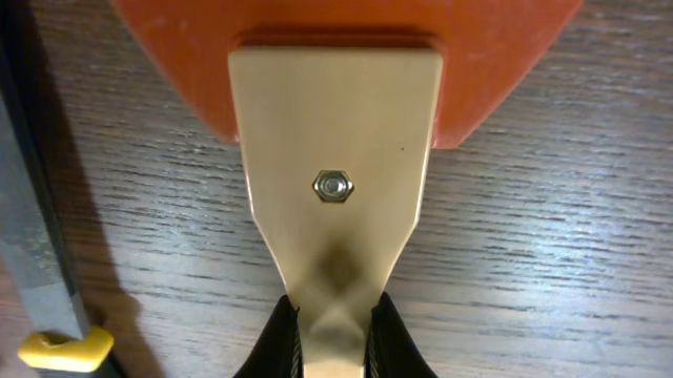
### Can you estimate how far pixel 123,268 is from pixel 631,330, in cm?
15.2

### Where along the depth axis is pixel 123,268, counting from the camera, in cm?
10.5

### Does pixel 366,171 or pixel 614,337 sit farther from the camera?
pixel 614,337

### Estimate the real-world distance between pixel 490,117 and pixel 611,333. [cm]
7.9

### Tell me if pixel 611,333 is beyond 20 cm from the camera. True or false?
False

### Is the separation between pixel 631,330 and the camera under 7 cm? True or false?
False

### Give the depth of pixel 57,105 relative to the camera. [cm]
8.0

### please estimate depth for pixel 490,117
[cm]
7.2

